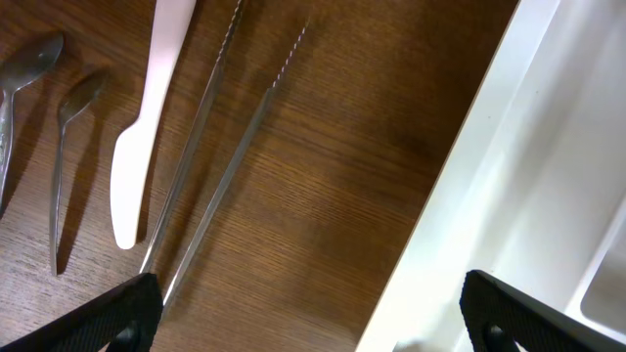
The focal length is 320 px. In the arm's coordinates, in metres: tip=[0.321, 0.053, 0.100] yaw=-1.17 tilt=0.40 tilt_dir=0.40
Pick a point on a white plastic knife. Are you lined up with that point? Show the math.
White plastic knife: pixel (170, 22)
Spot straight below the gripper: (311, 219)
Error right in the picture ≈ -0.086 m
Error up in the picture ≈ 0.119 m
Picture right, in the arm's axes = (cos(yaw), sin(yaw)) = (cos(-1.17), sin(-1.17)) = (0.390, -0.921)
Picture up, in the arm's axes = (-sin(yaw), cos(yaw)) = (0.921, 0.390)
Move = error right × picture right + error up × picture up = -0.086 × (0.390, -0.921) + 0.119 × (0.921, 0.390) = (0.076, 0.126) m
Target = tip + move = (0.321, 0.053) + (0.076, 0.126) = (0.397, 0.179) m
Distance to move = √(0.076² + 0.126²) = 0.147 m
Lined up (within 0.02 m)? 0.147 ≥ 0.02, so no
